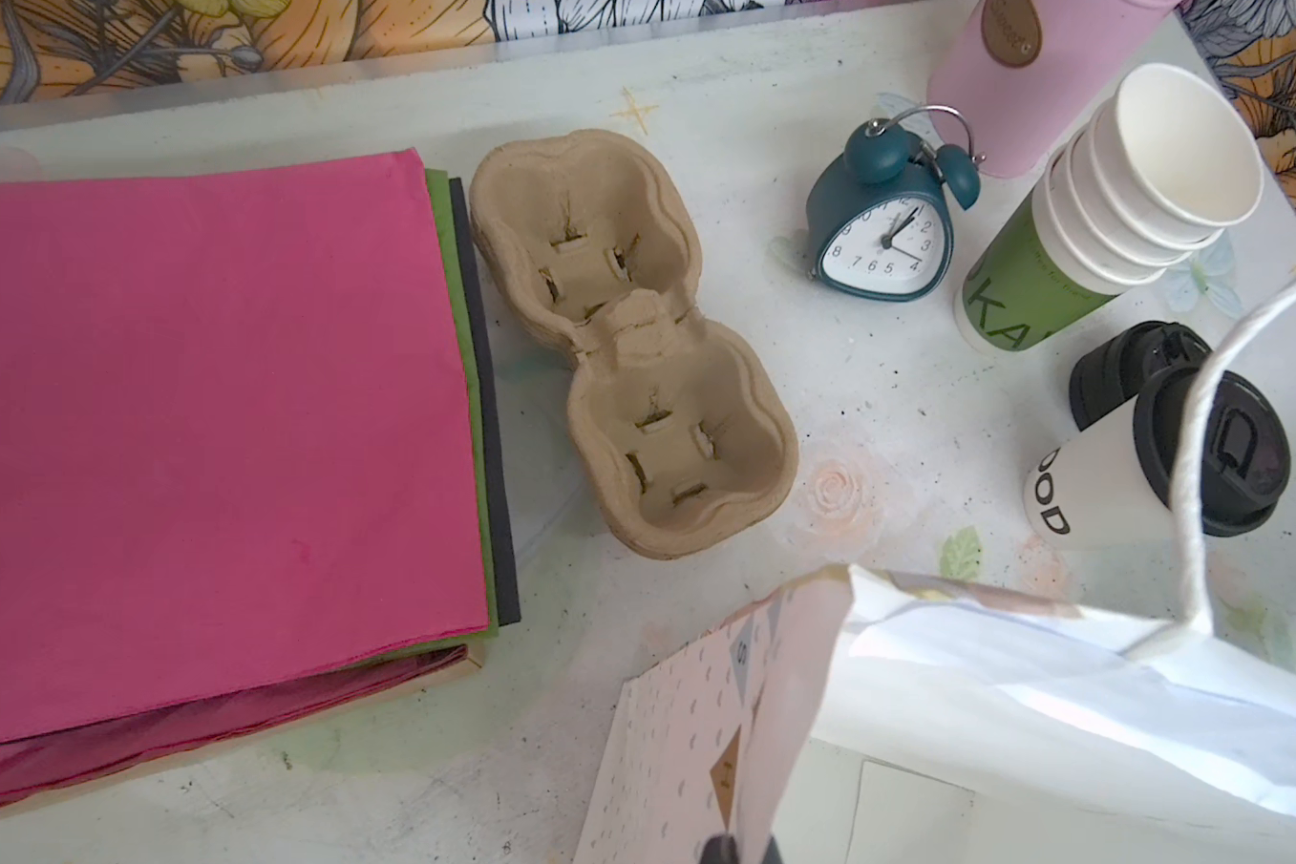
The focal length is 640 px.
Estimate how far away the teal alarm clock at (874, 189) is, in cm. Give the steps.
True size ≈ 7.9 cm
Opposite edges: (826, 169), (951, 222)
Size in the image = √((951 − 826)² + (222 − 169)²) = 136 px
Depth = focal length × true size ÷ size in the image = 640 × 7.9 ÷ 136 = 37.2 cm
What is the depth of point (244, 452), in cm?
26.4
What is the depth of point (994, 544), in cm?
41.8
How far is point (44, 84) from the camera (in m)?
0.341
